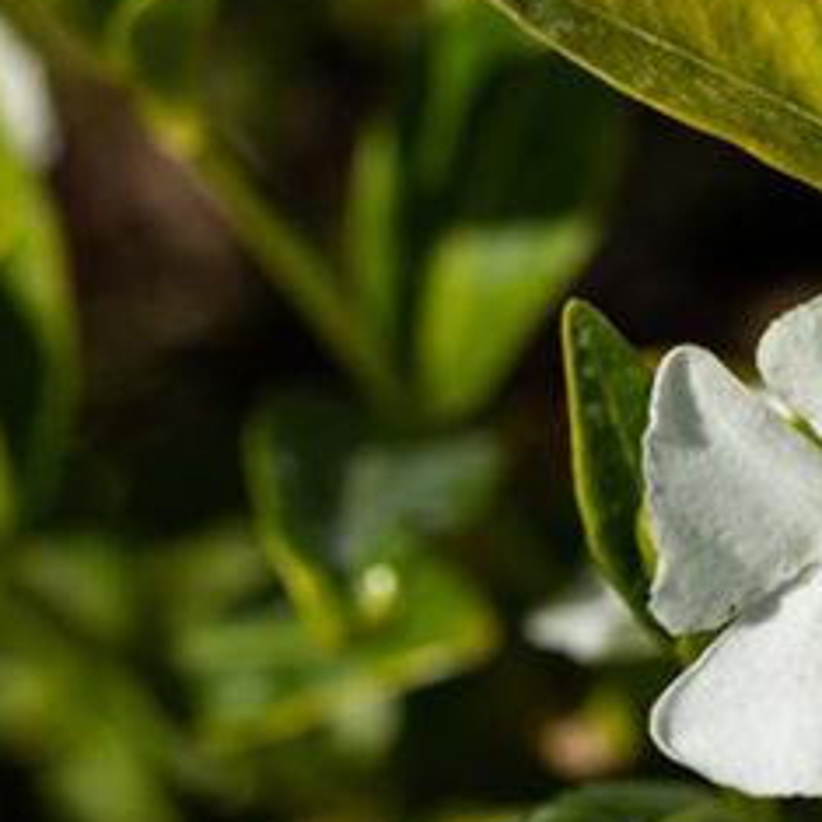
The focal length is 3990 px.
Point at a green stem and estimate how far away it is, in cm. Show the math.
Position in the image: (281, 253)
Opposite edges: (155, 106), (404, 407)
Size in the image = √((404 − 155)² + (407 − 106)²) = 391 px
Actual size ≈ 2.2 cm
Distance from the camera = focal length × actual size ÷ size in the image = 3990 × 2.2 ÷ 391 = 22.5 cm
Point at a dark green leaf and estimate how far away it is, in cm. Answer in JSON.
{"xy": [662, 15], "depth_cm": 17.3}
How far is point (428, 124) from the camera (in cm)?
23.6
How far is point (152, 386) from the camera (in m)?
0.316
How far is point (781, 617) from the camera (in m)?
0.177
